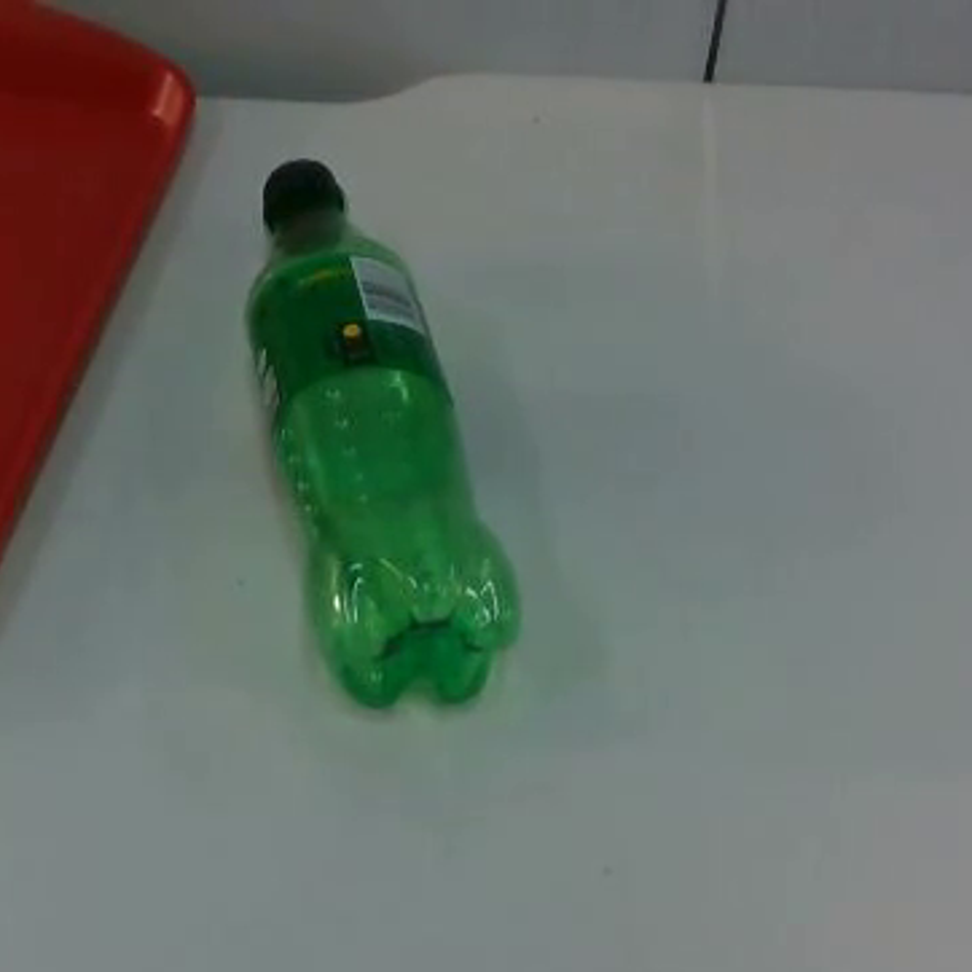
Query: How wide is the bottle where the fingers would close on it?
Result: 0.056 metres.
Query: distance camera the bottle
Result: 0.465 metres.
